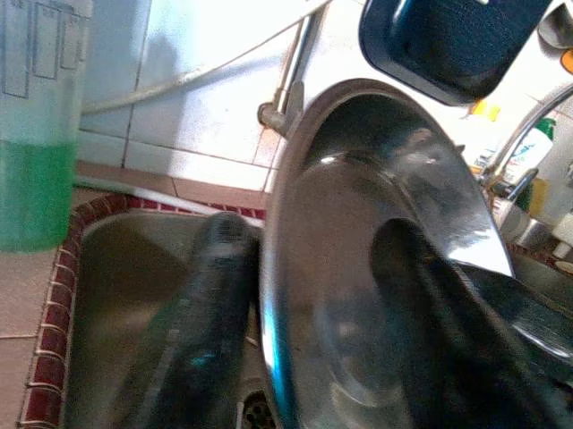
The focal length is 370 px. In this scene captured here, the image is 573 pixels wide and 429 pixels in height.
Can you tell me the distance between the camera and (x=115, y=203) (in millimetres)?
350

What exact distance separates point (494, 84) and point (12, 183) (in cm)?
61.6

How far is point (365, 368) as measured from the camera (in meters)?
0.13

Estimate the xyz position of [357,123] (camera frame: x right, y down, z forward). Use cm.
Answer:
(2.9, -4.0, 15.5)

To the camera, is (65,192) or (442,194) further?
(65,192)

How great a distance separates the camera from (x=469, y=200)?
189mm

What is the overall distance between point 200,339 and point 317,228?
0.08 meters

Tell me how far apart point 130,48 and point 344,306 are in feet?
1.21

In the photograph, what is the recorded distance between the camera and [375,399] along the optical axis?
127 millimetres

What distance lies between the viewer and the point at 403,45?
1.499ft

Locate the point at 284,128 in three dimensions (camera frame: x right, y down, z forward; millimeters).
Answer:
(-6, -102, 414)

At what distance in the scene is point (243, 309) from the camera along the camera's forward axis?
7.0 centimetres

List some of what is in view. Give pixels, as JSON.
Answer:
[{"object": "plate", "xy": [358, 267]}]

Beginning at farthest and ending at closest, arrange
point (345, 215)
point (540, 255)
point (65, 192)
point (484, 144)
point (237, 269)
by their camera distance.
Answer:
point (540, 255) → point (484, 144) → point (65, 192) → point (345, 215) → point (237, 269)

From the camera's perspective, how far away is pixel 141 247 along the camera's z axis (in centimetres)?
37.6

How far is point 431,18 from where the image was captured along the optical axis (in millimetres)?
449

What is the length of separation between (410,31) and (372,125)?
366mm
